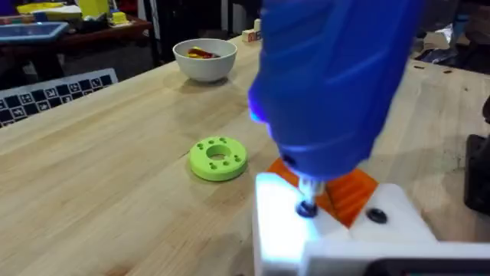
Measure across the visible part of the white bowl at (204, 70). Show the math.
Real span ≈ 13.1 cm
Edge pixels: (176, 60), (234, 60)
Apparent span = 234 - 176 = 58 px
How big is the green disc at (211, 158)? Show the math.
Real span ≈ 8.5 cm
Edge pixels: (190, 158), (246, 158)
Apparent span = 246 - 190 = 56 px
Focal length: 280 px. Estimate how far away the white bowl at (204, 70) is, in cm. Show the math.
Distance = focal length × real span / apparent span = 280 × 13.1 / 58 = 63.2 cm
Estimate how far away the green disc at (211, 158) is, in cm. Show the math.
Distance = focal length × real span / apparent span = 280 × 8.5 / 56 = 42.5 cm
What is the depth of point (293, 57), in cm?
10.5
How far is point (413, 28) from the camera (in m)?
0.099
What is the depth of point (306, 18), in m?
0.098
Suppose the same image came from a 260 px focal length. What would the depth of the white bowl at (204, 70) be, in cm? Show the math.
Distance = focal length × real span / apparent span = 260 × 13.1 / 58 = 58.7 cm
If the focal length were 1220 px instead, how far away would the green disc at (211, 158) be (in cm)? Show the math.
Distance = focal length × real span / apparent span = 1220 × 8.5 / 56 = 185.2 cm
